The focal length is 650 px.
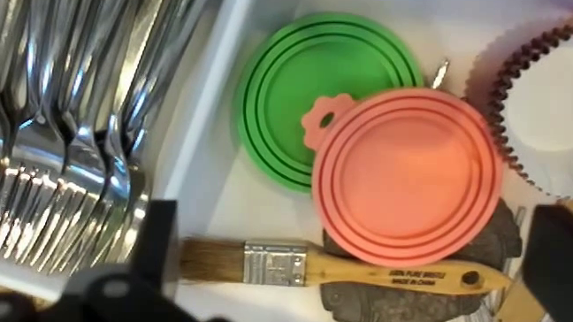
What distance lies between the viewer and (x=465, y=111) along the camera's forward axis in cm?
30.6

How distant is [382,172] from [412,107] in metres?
0.034

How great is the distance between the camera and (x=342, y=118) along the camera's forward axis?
0.302m

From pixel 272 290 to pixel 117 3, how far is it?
17.0cm

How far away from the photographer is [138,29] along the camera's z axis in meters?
0.289

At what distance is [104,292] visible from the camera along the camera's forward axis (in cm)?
11.0

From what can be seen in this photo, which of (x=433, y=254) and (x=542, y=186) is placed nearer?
(x=542, y=186)

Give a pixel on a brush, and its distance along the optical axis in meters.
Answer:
[393,272], 0.334 meters

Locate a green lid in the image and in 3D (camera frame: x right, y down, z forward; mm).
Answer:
(317, 88), at (14, -34, 307)

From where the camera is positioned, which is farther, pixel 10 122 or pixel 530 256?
pixel 10 122

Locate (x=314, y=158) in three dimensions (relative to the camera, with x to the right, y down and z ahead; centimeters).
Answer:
(1.3, -0.1, 31.3)

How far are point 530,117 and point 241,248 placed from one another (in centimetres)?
15.1

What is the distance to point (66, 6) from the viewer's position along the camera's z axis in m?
0.275

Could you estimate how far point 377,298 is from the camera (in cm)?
35.0

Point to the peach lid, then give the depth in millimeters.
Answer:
(409, 176), 317 millimeters

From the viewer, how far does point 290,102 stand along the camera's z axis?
0.308 metres

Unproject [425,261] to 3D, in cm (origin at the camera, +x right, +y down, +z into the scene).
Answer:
(6.7, 4.9, 32.4)

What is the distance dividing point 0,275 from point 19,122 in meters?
0.072

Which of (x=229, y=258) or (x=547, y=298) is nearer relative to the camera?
(x=547, y=298)

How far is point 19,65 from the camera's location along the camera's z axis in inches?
11.42
